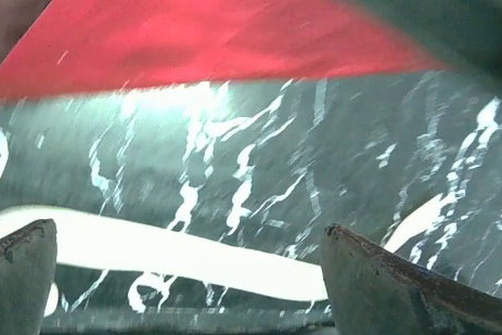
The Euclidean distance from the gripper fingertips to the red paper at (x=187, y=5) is one hundred six millimetres.
